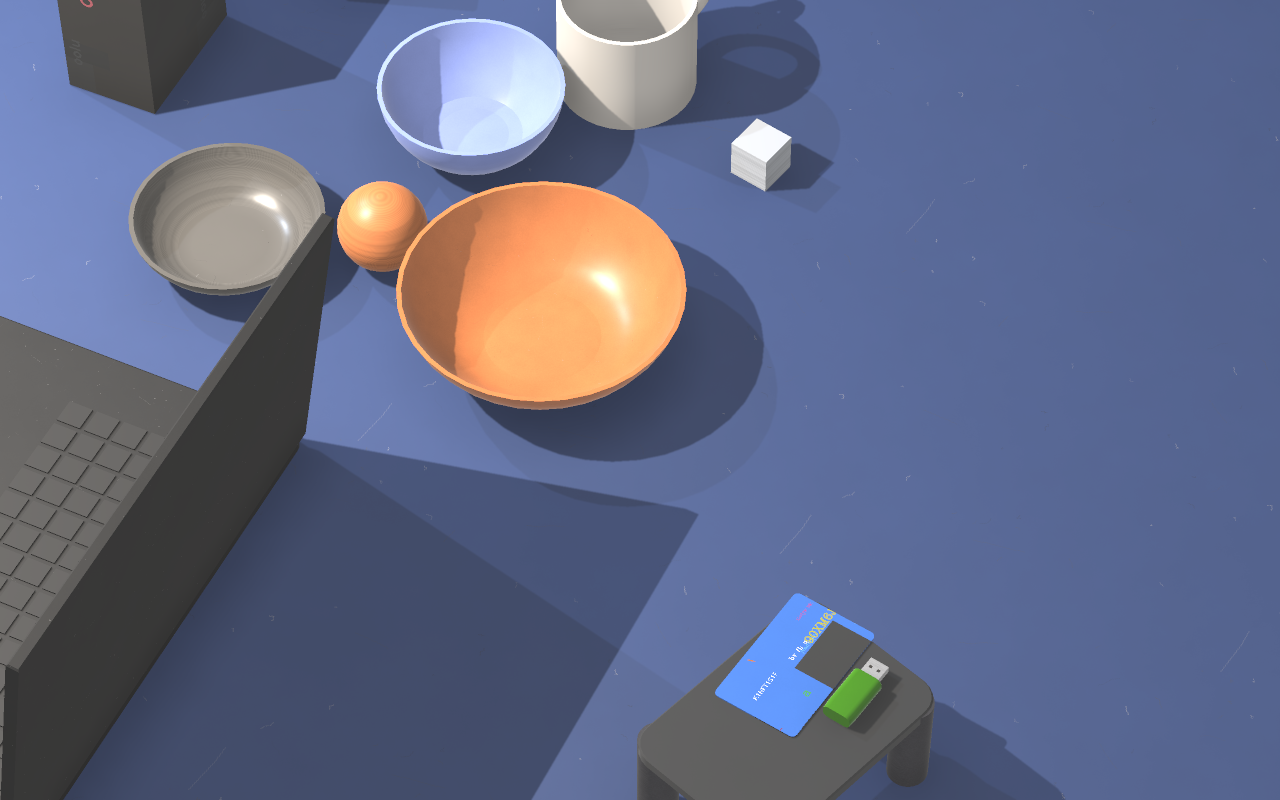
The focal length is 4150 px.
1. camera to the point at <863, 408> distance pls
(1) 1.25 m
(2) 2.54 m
(2)
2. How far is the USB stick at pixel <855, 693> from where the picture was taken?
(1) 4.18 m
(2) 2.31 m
(2)
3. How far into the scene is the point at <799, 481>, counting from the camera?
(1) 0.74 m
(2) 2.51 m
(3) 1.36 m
(2)
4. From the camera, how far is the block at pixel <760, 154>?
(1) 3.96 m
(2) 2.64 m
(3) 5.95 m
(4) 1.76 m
(2)
